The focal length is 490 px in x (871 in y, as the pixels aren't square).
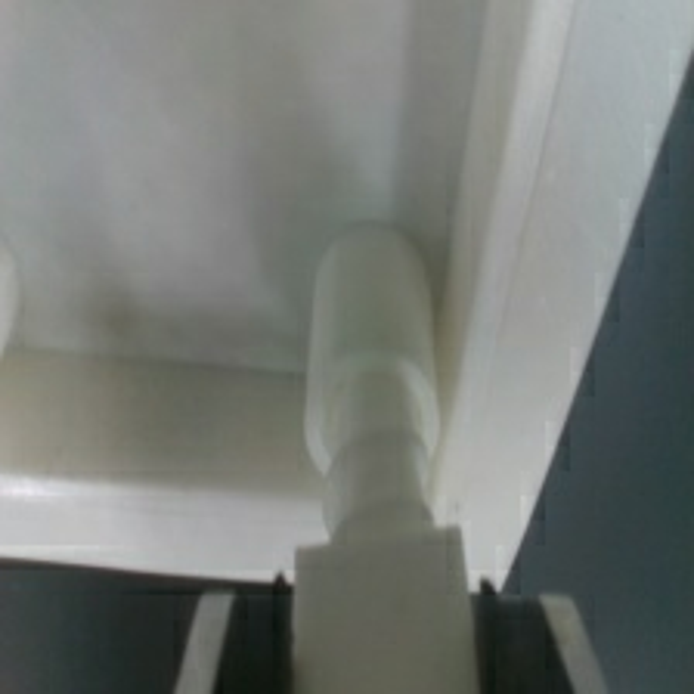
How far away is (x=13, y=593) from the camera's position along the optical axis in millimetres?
219

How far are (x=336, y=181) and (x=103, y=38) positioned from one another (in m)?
0.054

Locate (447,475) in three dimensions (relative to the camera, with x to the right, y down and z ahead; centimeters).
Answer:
(2.5, 2.0, 12.9)

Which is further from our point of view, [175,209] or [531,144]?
[175,209]

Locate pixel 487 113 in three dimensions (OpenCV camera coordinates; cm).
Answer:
(2.7, -2.6, 9.9)

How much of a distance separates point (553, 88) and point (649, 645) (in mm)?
213

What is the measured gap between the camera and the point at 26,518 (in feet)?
0.459

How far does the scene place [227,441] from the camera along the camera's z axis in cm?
13.9

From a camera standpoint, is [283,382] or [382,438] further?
[283,382]

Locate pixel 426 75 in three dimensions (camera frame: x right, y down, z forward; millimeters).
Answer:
(17, -34, 110)

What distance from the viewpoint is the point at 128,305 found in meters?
0.140

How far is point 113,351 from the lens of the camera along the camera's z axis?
147 millimetres

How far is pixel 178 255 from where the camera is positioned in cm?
13.2

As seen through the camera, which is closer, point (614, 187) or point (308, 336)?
point (614, 187)

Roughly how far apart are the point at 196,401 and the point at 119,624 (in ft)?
0.409

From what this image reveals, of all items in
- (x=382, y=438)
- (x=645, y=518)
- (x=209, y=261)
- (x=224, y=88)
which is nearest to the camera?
(x=382, y=438)

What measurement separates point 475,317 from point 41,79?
0.335ft

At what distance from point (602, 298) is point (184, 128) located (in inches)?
3.78

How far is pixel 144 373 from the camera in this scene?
14.7 centimetres

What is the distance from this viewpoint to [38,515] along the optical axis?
139mm

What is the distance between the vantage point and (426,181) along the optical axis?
12.2cm

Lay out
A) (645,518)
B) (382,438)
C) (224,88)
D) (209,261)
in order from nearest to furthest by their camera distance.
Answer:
(382,438)
(224,88)
(209,261)
(645,518)
